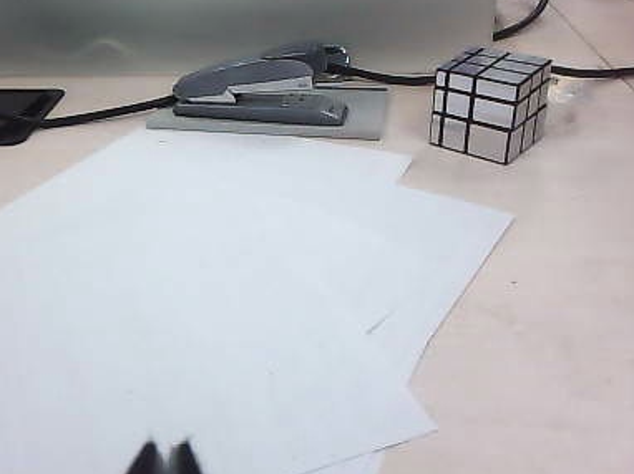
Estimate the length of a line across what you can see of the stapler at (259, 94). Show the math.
Physical size: about 5.0 cm
Endpoints: (259, 121), (261, 55)
Apparent size = sqrt((261 - 259)^2 + (121 - 55)^2) = 66 px
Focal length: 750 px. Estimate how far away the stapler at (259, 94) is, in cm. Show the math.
Distance from the camera = focal length * physical size / apparent size = 750 * 5.0 / 66 = 56.8 cm
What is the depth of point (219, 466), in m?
0.292
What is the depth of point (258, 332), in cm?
36.1
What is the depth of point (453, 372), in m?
0.331
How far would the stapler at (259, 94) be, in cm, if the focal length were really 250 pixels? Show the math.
Distance from the camera = focal length * physical size / apparent size = 250 * 5.0 / 66 = 18.9 cm
